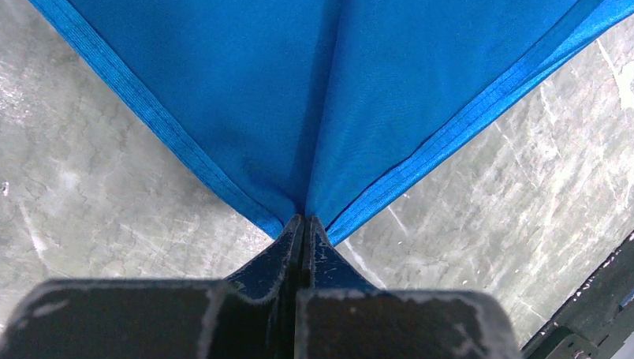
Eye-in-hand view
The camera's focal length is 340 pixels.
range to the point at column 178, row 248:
6.0 inches
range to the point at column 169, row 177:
5.5 inches
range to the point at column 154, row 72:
4.7 inches
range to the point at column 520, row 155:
7.6 inches
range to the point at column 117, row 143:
5.1 inches
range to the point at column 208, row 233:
6.1 inches
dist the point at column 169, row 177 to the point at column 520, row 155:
7.3 inches
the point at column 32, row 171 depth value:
4.9 inches
